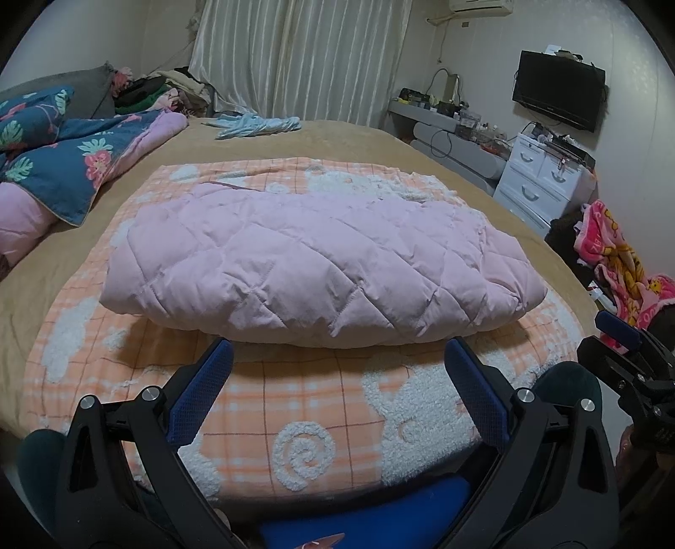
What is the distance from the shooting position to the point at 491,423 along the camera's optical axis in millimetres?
63

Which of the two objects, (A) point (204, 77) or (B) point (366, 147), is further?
(A) point (204, 77)

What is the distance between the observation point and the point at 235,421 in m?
0.21

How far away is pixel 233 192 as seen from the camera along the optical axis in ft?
1.20

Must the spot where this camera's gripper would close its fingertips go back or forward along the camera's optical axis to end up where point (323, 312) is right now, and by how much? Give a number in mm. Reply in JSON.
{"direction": "forward", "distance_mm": 101}

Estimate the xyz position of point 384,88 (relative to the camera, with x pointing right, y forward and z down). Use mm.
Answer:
(545, 2442, -2079)

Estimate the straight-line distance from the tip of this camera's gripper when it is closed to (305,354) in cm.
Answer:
15.8

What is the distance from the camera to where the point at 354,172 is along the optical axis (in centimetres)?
76.4

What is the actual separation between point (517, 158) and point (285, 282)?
1769 millimetres

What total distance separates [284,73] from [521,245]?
2.72m

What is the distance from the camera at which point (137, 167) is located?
2.248 ft

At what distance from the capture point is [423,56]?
225.6 cm

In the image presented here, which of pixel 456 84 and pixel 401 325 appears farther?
pixel 456 84

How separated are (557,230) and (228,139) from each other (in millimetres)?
1658

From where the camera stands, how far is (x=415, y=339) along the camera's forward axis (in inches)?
10.67

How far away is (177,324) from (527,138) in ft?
6.20

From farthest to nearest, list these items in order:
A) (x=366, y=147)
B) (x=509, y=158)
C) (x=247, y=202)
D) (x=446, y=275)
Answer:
(x=509, y=158) → (x=366, y=147) → (x=247, y=202) → (x=446, y=275)

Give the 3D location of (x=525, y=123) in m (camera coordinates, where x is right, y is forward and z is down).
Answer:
(1.463, 1.389, -1.132)

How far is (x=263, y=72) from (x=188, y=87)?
2.758 ft

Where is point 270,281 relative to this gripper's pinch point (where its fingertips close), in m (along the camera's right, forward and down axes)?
(-0.059, 0.094, -0.024)

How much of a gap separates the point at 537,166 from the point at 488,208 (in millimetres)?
891

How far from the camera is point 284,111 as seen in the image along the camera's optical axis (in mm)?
2426

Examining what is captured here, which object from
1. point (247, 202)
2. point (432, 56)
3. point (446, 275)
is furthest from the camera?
point (432, 56)

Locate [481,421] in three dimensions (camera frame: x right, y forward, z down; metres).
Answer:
(0.051, 0.070, 0.054)

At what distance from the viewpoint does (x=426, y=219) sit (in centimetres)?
37.2

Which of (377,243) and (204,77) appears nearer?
(377,243)

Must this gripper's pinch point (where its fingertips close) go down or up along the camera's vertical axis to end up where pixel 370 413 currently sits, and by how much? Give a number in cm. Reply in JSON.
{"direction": "down", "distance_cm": 11.7}
